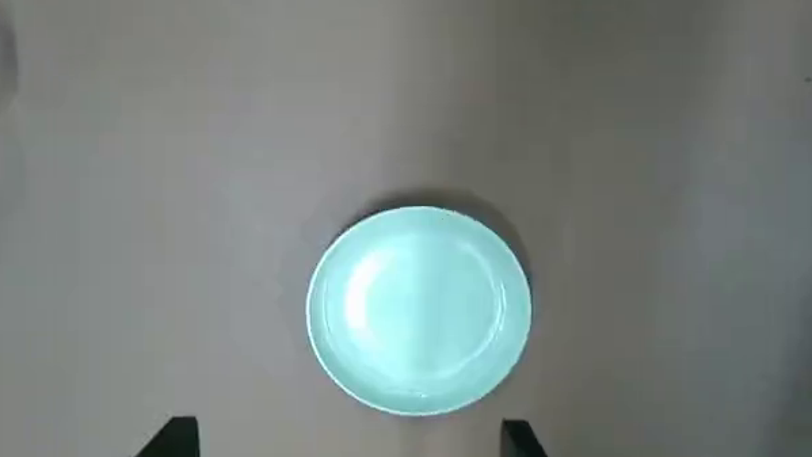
Operator: Is the blue plate @ (x=419, y=300) on the left or right of the gripper as seen in the photo?
Robot: right
Operator: how far ahead along the gripper direction is the blue plate @ (x=419, y=300)
Use inches.
Robot: 13.1
